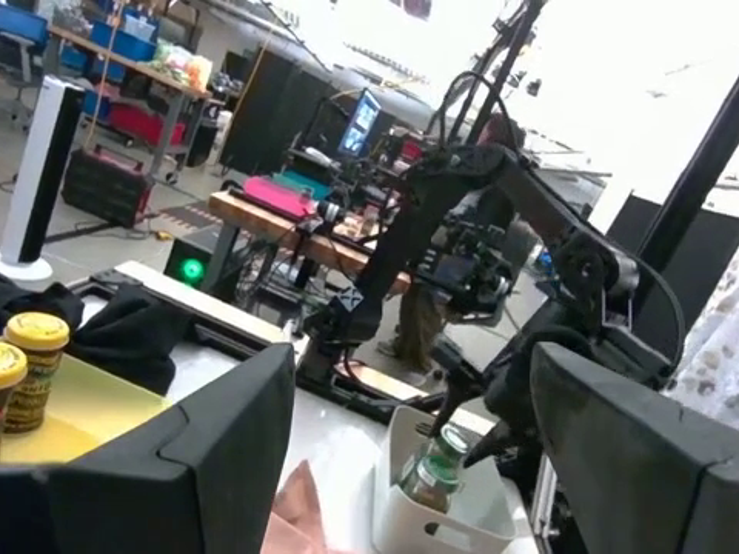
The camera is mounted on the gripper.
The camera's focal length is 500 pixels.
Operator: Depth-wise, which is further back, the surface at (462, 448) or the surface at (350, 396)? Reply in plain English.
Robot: Comparing the surface at (462, 448) with the surface at (350, 396), the object at greater depth is the surface at (350, 396).
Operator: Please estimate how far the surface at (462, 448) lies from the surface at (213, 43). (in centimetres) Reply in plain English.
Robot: distance from the surface at (462, 448) to the surface at (213, 43) is roughly 531.4 cm
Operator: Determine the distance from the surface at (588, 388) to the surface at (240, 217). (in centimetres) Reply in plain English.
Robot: A string stretched from the surface at (588, 388) to the surface at (240, 217) would measure 183.3 cm.
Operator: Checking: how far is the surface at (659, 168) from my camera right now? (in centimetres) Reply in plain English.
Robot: The z-distance from the camera to the surface at (659, 168) is 453.2 cm.
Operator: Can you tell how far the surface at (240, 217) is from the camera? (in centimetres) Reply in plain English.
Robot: The image puts the surface at (240, 217) at a depth of 182.7 cm.
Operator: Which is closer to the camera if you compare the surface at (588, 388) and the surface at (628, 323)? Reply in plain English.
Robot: In the depth comparison of the surface at (588, 388) and the surface at (628, 323), the closer one is the surface at (588, 388).
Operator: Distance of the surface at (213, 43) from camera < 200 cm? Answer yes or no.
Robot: No
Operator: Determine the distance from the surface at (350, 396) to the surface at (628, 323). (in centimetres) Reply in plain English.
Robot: The distance separating the surface at (350, 396) and the surface at (628, 323) is roughly 44.0 cm.
